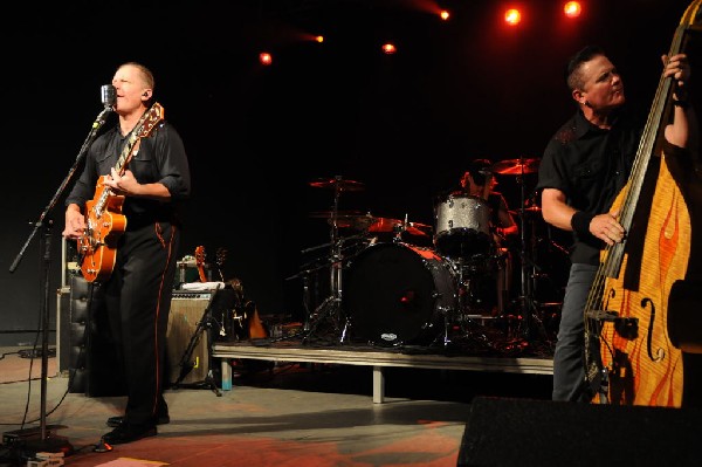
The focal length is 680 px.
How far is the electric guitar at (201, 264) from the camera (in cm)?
717.2
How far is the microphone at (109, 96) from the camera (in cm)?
353.9
